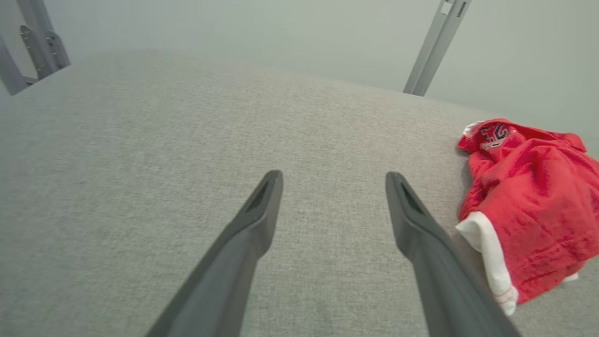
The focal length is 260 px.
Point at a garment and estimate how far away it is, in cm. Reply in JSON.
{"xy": [538, 205], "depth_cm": 17.8}
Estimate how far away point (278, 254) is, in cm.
17.6
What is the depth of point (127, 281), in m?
0.147
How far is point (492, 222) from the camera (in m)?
0.174
